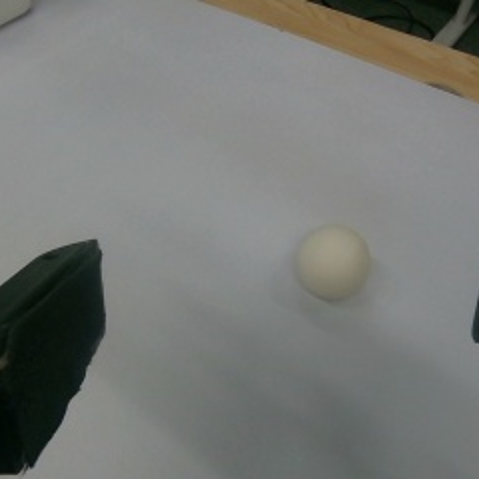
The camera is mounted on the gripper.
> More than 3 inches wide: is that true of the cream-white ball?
nope
